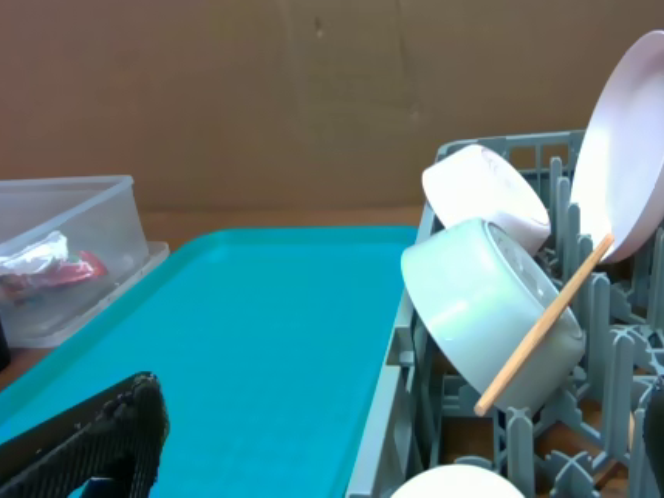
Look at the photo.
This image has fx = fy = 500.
the chopstick horizontal side vs hand: Right.
the teal tray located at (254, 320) horizontal side vs hand: Left.
the chopstick approach depth from the fingertips: 11 centimeters.
axial distance tip to the teal tray: 30 centimeters.
